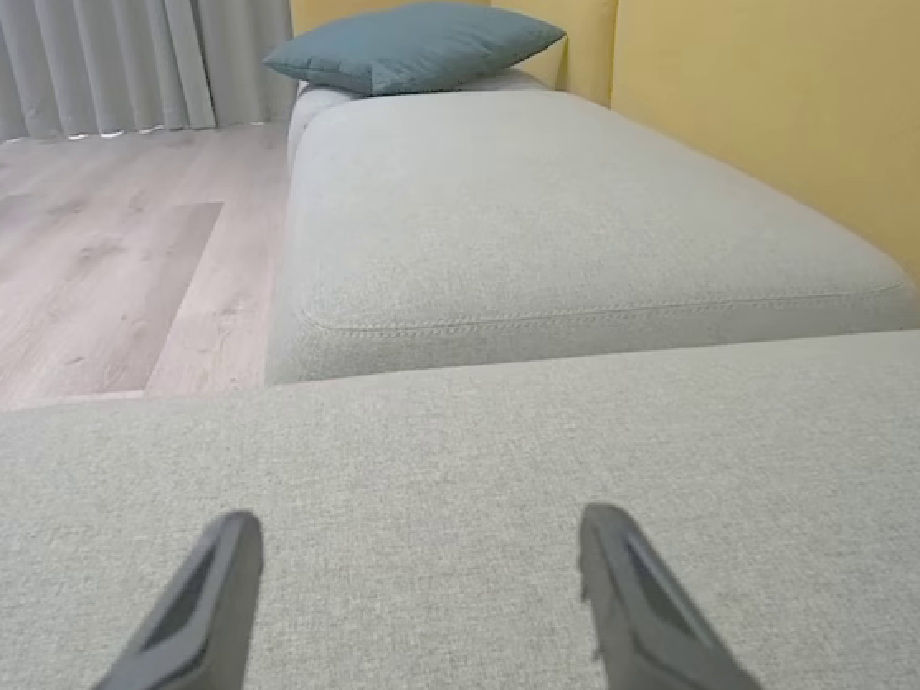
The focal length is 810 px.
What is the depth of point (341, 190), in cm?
91.4
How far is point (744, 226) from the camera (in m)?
0.72
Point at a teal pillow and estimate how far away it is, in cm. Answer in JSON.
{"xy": [426, 45], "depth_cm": 158.3}
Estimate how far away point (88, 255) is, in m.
1.97
